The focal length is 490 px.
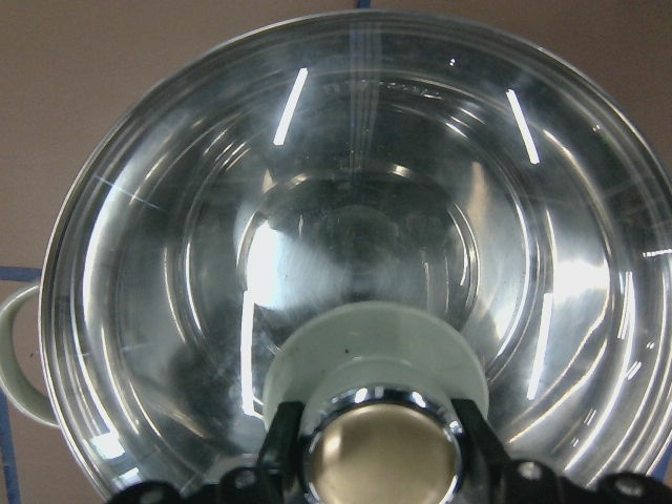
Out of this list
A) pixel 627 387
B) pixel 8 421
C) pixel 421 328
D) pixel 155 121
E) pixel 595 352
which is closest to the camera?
pixel 421 328

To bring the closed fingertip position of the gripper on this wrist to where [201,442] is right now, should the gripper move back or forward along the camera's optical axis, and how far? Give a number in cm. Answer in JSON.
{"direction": "forward", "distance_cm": 7.0}

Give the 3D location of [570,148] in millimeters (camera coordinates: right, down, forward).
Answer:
(85, -37, 180)

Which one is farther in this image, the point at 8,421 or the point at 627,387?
the point at 8,421

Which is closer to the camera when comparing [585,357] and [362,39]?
[362,39]

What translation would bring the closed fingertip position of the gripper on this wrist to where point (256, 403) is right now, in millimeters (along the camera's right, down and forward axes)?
(-57, 24, 104)

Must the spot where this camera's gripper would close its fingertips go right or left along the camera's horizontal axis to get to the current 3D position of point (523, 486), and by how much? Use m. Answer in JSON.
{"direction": "right", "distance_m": 0.028}

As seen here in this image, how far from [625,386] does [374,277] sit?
0.433ft

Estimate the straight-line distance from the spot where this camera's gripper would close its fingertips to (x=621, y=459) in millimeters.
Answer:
105

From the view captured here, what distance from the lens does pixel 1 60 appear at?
0.925 ft

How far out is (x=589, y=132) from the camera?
6.73 inches

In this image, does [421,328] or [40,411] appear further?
[40,411]

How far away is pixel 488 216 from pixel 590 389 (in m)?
0.094

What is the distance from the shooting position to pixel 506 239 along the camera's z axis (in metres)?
0.253

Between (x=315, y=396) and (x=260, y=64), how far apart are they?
115 millimetres

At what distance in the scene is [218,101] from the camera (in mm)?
179

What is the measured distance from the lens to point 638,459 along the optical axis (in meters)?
0.185

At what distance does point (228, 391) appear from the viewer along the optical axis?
25.7 cm

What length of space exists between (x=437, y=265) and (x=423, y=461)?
15.9 cm

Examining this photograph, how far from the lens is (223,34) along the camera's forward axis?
0.276 m

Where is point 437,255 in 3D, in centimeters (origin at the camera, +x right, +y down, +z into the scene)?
(5.3, 0.4, 27.1)

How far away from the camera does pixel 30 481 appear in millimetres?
361

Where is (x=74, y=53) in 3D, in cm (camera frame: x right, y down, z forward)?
(-15.6, -11.4, 28.0)

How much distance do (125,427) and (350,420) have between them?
0.127m

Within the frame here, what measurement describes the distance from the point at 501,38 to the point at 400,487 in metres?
0.143

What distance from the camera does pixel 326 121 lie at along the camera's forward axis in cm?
22.1

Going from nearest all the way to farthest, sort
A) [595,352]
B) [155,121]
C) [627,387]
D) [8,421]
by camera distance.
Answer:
[155,121], [627,387], [595,352], [8,421]
